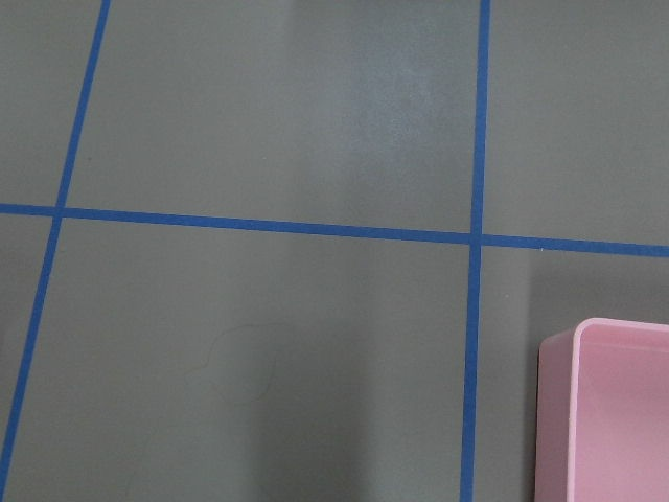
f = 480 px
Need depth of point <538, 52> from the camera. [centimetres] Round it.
Depth: 46 cm.
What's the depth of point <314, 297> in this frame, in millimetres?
438 mm from the camera.
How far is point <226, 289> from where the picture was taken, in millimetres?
Looks like 447 mm.
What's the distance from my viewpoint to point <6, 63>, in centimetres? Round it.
52 cm, roughly.
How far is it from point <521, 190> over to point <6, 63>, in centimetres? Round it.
Somewhere around 55 cm.
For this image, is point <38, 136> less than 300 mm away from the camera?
no
